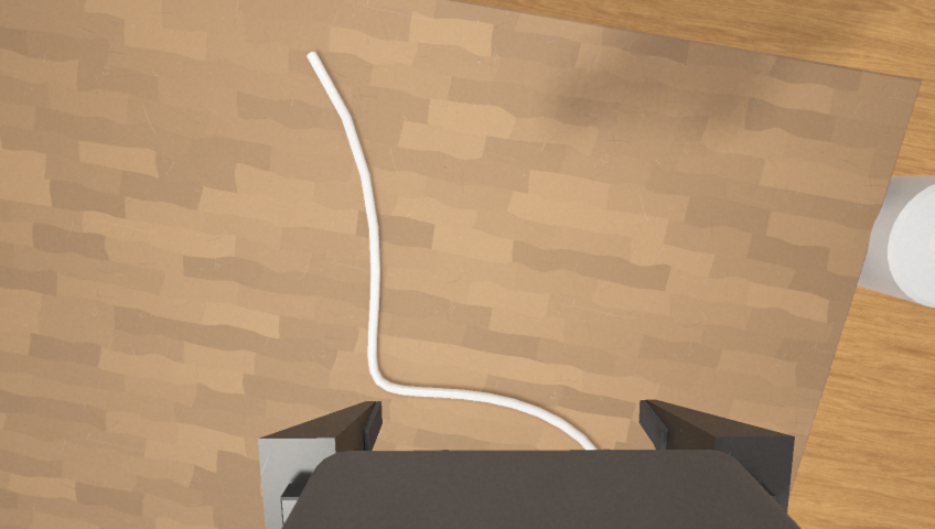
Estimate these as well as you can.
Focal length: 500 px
Prompt: How far do the arm's fingertips sit from point (160, 224)?
Response: roughly 0.335m

Prompt: Looking at the gripper, is point (94, 391) off to its left or its right?
Response: left

Prompt: Determine whether point (75, 313) is positioned to the right of the gripper in the frame.
Response: no

